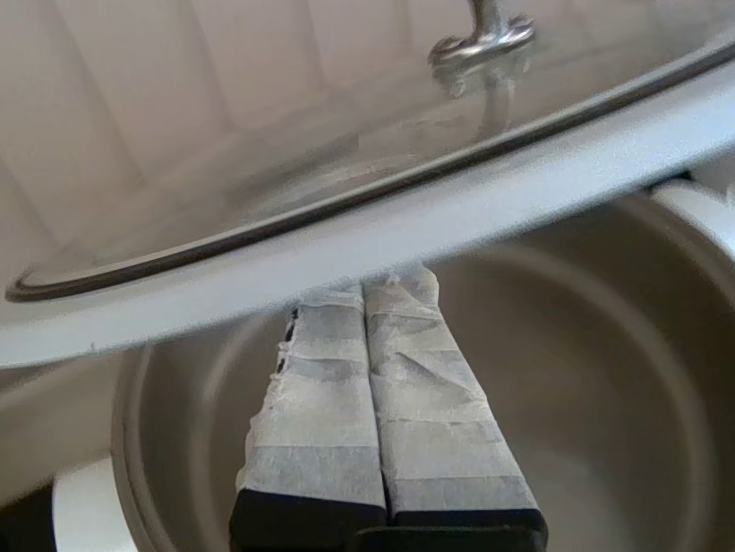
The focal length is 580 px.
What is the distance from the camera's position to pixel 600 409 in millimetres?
369

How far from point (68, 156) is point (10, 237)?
7.4 centimetres

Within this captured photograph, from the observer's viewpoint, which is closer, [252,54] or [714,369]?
[714,369]

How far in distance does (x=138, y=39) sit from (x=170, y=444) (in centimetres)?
25.0

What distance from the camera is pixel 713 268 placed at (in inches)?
11.96

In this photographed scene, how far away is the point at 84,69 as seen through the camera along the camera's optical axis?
349mm

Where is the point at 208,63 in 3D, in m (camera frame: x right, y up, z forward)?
(-0.109, 0.146, 0.390)

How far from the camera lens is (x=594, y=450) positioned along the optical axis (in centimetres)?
35.9

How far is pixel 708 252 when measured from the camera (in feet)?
1.00

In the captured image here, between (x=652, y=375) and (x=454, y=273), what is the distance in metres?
0.14

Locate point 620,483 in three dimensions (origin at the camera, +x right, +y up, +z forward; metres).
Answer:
(0.140, -0.116, 0.340)

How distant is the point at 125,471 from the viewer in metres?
0.28

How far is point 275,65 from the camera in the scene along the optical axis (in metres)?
0.42

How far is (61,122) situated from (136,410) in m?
0.20

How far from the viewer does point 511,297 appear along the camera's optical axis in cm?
41.4

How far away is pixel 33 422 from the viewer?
0.43 meters

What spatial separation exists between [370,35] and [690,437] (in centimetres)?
33.4

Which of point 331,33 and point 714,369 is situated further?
point 331,33

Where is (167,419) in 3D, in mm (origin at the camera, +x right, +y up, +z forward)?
(-117, -84, 332)

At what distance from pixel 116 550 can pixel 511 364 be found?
0.27 metres

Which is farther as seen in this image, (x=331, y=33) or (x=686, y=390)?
(x=331, y=33)
